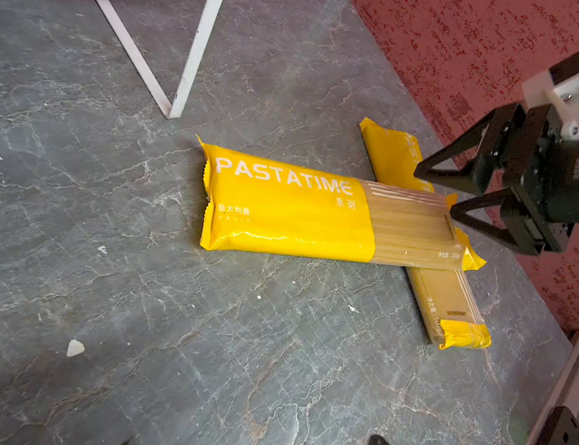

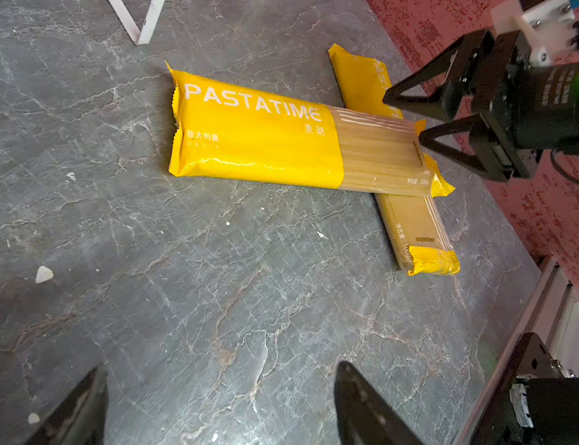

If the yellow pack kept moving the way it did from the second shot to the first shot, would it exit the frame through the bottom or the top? The bottom.
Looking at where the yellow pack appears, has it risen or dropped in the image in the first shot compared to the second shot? Dropped.
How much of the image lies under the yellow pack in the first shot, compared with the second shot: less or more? Less.
